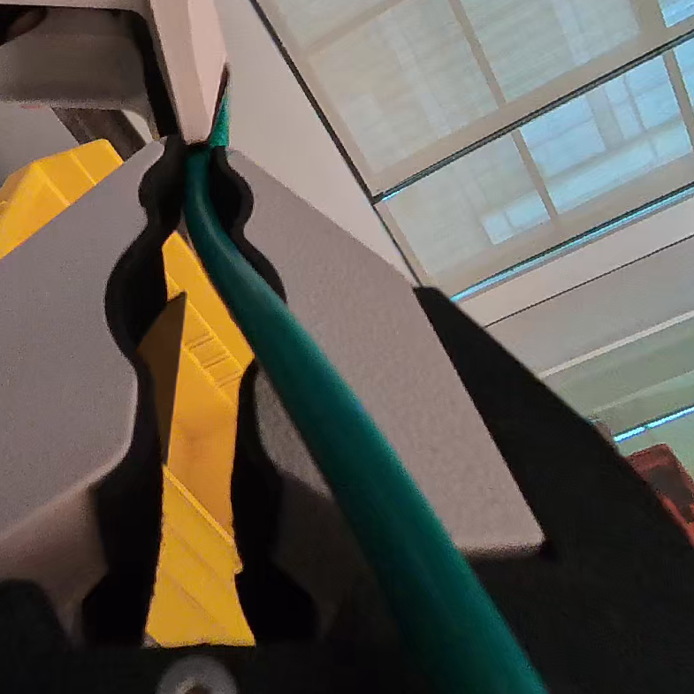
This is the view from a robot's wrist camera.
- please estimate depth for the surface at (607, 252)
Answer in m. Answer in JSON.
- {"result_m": 3.672}
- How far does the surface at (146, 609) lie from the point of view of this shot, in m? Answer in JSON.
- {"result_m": 0.388}
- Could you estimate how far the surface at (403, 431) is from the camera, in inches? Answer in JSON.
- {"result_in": 3.2}
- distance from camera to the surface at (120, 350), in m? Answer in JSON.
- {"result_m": 0.084}
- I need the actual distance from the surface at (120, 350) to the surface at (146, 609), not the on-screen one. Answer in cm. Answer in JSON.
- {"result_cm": 34.1}
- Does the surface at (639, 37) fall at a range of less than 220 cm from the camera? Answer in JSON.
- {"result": false}
